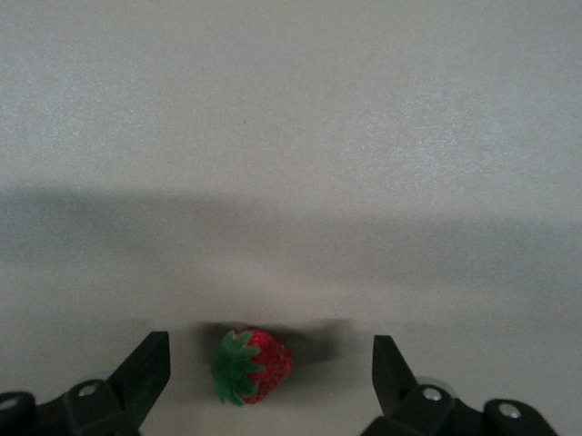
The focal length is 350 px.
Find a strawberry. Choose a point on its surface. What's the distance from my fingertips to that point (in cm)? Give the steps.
Where the fingertips would meet: pixel (271, 355), depth ≈ 16.4 cm
Strawberry: pixel (251, 362), depth ≈ 15.0 cm
Ahead = object depth − fingertip depth = 15.0 − 16.4 = -1.4 cm
Right of the fingertips ≈ -0.8 cm
Down from the fingertips ≈ -0.2 cm
Straight-line distance = √(ahead² + right² + down²) = √((-1.4)² + (-0.8)² + (-0.2)²) = 1.6 cm
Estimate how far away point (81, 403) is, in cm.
9.8
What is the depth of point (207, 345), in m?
0.163
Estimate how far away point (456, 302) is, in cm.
16.9
